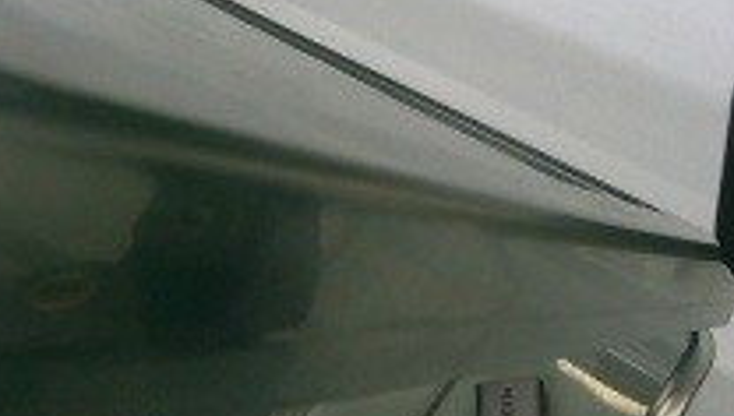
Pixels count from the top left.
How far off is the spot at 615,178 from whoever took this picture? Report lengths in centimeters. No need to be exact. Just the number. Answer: 19
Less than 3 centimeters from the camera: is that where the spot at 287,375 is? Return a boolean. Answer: False
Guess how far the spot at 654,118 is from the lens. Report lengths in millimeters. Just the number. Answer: 189
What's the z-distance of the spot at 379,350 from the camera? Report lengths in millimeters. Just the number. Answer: 68
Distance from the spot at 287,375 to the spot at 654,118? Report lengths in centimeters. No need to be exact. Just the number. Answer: 15
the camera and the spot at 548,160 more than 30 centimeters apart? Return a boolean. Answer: False
